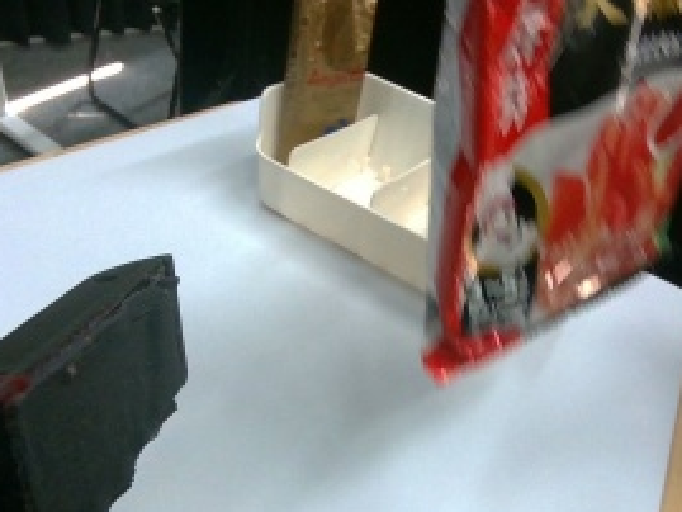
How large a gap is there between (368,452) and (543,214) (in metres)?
0.16

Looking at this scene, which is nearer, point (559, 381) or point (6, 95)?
point (559, 381)

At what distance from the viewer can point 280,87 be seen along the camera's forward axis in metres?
0.44

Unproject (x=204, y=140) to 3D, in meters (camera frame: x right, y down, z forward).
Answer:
(-0.127, -0.109, 0.536)

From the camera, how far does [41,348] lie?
0.07 metres

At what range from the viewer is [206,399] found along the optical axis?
1.002ft

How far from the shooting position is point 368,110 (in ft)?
1.66

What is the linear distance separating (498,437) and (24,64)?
2291mm

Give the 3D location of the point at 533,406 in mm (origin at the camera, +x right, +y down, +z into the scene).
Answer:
(123, 96, 339)

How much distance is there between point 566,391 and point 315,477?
0.18 metres

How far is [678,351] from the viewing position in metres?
0.41

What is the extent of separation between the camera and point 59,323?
0.07 meters

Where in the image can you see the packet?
(551, 173)

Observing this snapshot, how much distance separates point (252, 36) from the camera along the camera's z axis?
143.3 cm

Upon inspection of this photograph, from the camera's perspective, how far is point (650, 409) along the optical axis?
1.163 ft

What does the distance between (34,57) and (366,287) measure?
2.22 metres

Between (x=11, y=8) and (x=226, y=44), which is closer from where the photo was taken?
(x=226, y=44)

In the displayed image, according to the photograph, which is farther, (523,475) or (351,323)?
(351,323)
